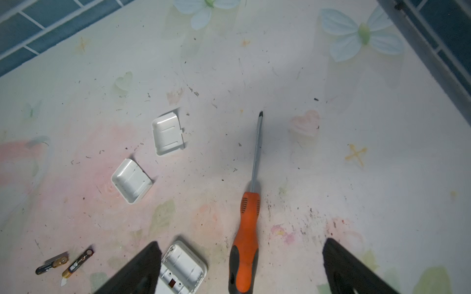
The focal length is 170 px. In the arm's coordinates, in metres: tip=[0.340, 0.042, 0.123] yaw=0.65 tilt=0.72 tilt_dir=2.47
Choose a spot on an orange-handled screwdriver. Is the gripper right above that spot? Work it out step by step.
Orange-handled screwdriver: pixel (248, 229)
Spot straight below the gripper: (255, 222)
Offset right in the picture ≈ -0.008 m
Offset up in the picture ≈ -0.007 m
Picture right, in the arm's axes = (cos(yaw), sin(yaw)) = (cos(0.65), sin(0.65)) = (0.796, 0.605)
Picture up, in the arm's axes = (-sin(yaw), cos(yaw)) = (-0.605, 0.796)
Move = offset right * picture right + offset up * picture up = -0.008 * (0.796, 0.605) + (-0.007) * (-0.605, 0.796) = (-0.002, -0.010) m
New position = tip + move = (0.340, 0.042) + (-0.002, -0.010) = (0.338, 0.032) m
Distance to move = sqrt((-0.002)^2 + (-0.010)^2) = 0.010 m
Lined up (within 0.02 m)? 0.010 < 0.02, so yes
